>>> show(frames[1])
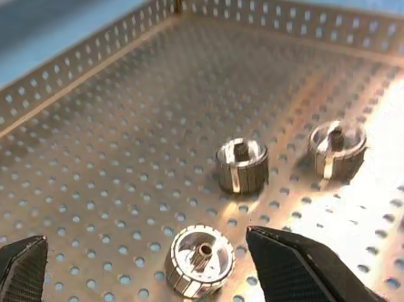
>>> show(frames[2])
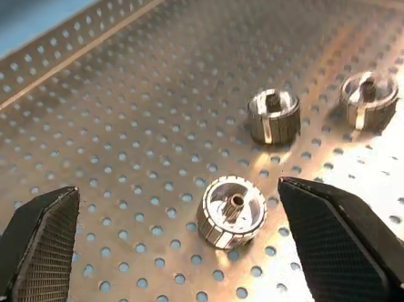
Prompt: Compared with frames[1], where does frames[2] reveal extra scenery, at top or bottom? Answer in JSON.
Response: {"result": "bottom"}

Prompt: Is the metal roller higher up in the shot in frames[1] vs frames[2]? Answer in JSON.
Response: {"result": "no"}

